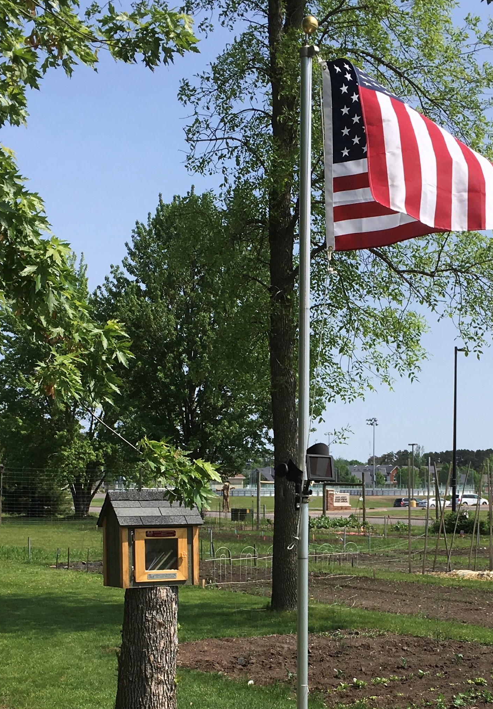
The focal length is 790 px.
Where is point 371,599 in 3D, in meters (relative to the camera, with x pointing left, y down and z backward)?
(-2.29, 4.50, -14.38)

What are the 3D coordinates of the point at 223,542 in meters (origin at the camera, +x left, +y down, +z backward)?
(0.75, 6.08, -25.36)

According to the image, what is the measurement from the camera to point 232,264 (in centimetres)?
1419

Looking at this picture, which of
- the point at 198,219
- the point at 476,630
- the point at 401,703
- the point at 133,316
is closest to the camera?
the point at 401,703

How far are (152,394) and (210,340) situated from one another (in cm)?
365

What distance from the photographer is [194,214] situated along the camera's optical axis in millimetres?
14195

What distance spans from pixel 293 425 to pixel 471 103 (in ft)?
20.9

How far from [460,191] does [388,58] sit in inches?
319

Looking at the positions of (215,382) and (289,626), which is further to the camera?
(215,382)

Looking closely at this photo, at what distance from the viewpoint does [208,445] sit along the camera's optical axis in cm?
3521

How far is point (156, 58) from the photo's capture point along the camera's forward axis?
6.89 m

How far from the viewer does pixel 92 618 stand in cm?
1249

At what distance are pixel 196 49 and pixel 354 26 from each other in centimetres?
799

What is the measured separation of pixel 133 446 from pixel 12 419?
3365 centimetres

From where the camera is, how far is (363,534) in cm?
3051

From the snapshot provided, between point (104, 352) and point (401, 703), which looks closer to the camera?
point (104, 352)

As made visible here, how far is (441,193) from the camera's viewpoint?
21.7ft

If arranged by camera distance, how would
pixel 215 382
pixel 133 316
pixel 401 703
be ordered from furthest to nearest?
pixel 133 316, pixel 215 382, pixel 401 703

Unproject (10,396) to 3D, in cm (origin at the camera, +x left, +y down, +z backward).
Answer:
(1160, 209, -3867)

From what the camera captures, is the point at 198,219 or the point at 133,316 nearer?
the point at 198,219

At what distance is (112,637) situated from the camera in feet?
35.8

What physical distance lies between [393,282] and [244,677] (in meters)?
8.20

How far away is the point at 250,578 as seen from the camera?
673 inches
